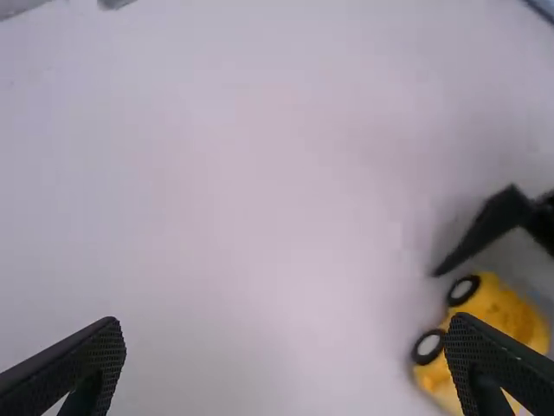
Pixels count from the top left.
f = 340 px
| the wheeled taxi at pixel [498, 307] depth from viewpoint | 22 cm |
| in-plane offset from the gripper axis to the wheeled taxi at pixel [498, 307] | 14 cm to the right, 8 cm down |
